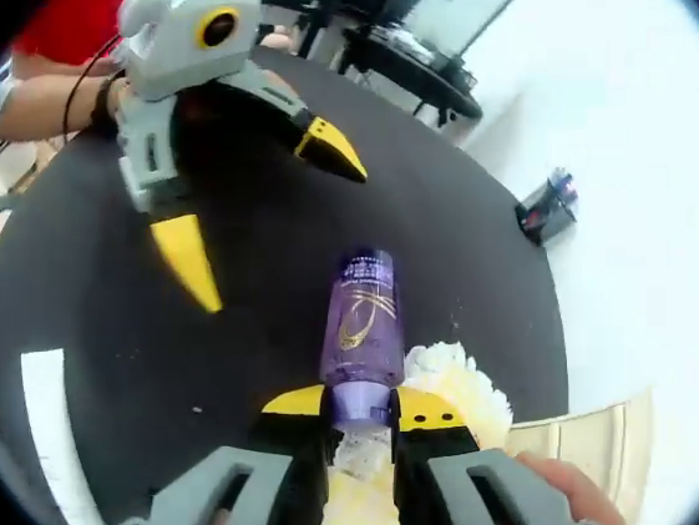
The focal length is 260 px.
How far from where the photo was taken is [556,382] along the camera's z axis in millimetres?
253

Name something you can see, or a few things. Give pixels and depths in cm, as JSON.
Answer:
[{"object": "purple bottle", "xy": [361, 321], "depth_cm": 12.4}]

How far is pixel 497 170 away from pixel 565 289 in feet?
1.561

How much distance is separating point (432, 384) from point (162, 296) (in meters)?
0.172

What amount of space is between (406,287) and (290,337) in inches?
4.04

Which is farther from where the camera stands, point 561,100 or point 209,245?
point 561,100

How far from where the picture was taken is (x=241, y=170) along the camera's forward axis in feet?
0.624

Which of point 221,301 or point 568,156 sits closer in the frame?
point 221,301

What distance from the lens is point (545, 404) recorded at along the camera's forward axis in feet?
0.727

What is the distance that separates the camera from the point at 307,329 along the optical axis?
0.155 m

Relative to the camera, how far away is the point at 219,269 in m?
0.147

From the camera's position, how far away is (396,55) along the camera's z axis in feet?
2.461

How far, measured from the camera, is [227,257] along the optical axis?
0.153m

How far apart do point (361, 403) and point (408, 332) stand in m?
0.098

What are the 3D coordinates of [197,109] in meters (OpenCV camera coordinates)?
(-0.113, -0.112, 0.146)

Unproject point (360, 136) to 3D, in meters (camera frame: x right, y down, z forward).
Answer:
(0.012, -0.151, 0.291)

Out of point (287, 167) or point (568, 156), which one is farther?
point (568, 156)

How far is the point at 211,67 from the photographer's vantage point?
10.9cm
